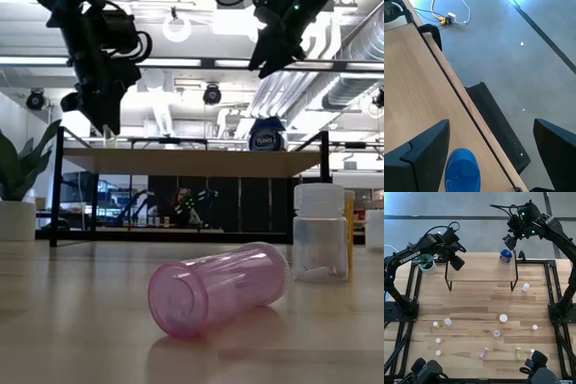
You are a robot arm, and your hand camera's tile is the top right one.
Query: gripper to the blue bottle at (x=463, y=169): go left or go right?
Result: Left.
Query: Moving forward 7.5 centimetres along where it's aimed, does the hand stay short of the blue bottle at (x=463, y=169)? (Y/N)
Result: N.
